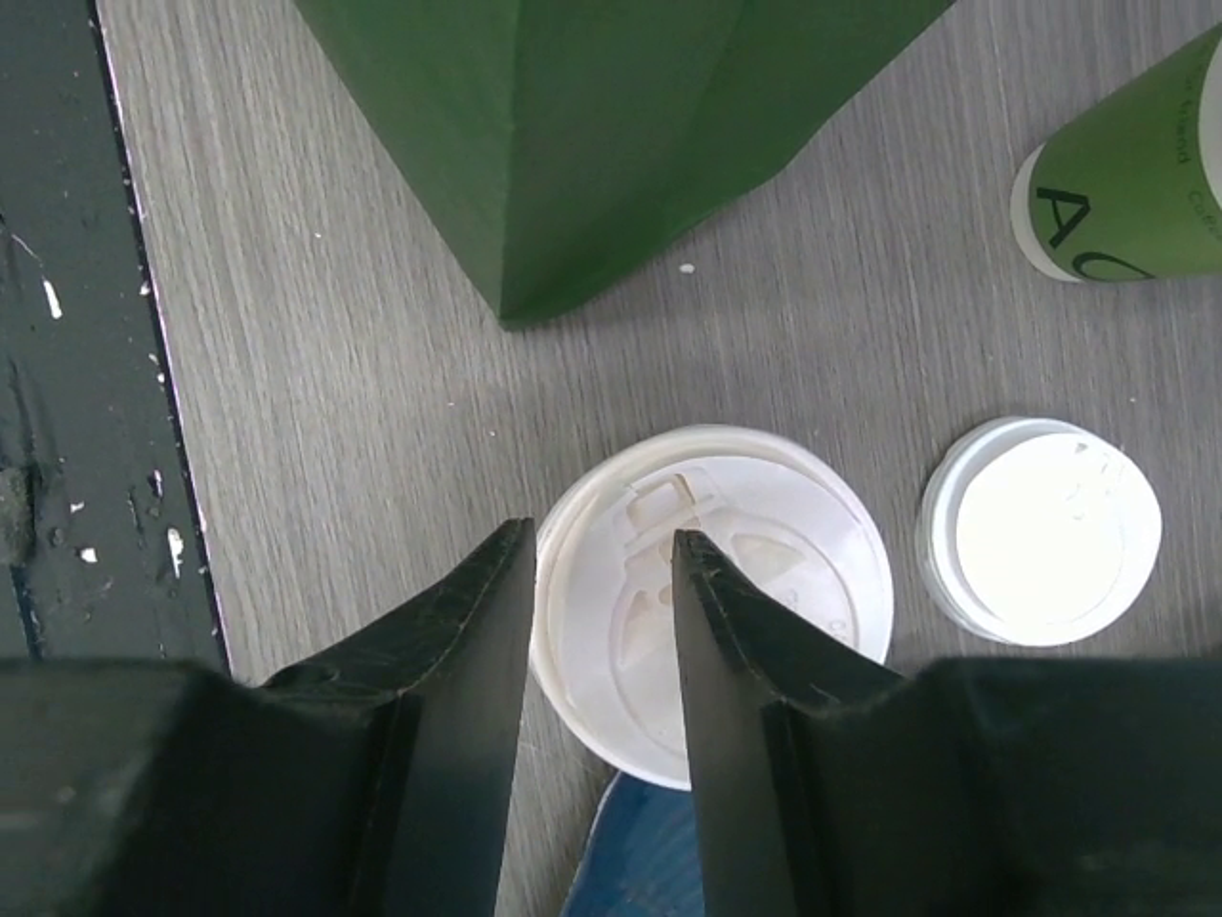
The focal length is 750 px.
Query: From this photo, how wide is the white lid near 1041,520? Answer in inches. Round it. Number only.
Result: 4
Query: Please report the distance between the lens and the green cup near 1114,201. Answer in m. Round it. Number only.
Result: 0.25
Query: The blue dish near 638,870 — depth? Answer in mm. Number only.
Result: 281
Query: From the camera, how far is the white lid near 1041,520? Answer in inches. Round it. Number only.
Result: 11
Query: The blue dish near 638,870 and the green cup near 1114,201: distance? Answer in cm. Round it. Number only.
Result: 29
